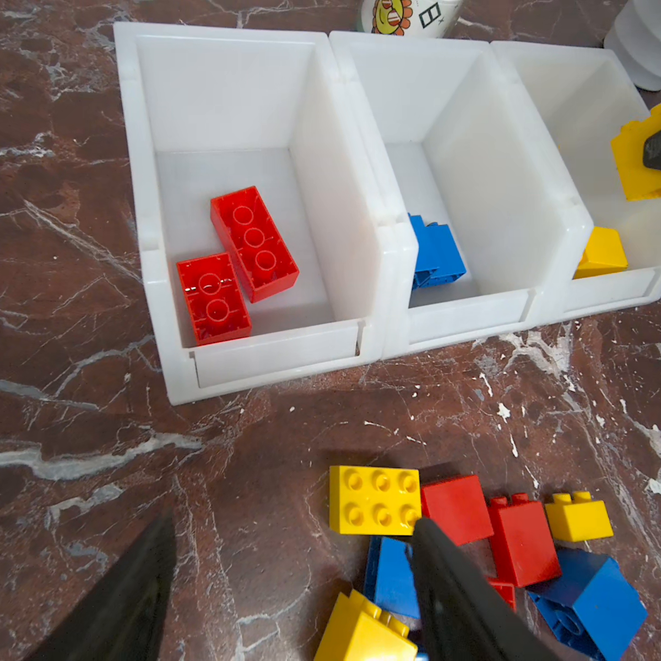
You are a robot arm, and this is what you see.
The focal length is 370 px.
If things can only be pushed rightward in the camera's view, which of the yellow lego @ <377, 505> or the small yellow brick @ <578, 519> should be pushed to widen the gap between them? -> the small yellow brick
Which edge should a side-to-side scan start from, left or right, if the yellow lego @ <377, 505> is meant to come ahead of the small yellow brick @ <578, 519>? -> left
